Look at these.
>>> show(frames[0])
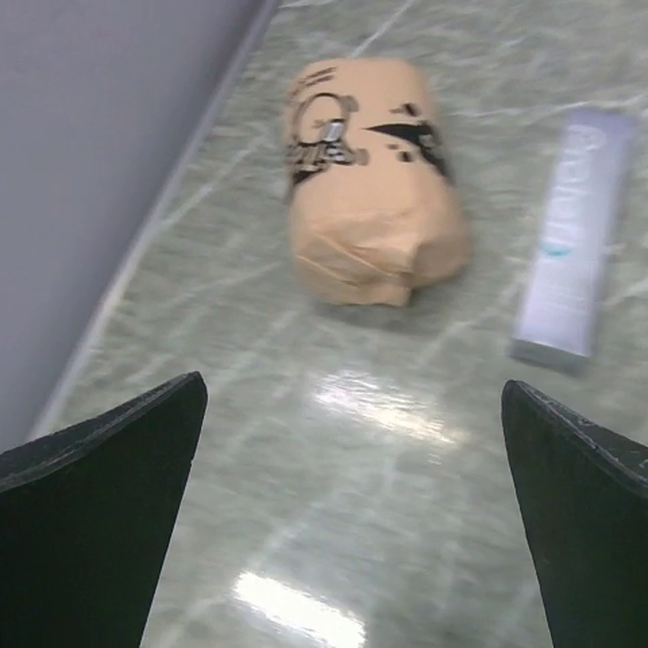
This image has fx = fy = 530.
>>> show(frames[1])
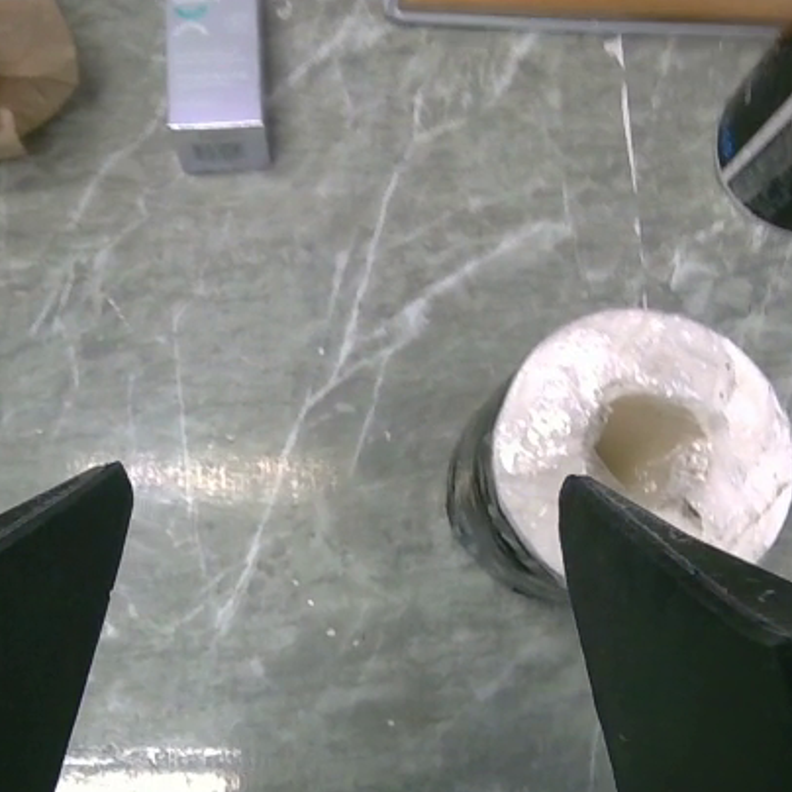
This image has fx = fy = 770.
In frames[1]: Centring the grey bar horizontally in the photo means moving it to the right.
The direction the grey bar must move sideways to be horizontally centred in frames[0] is left.
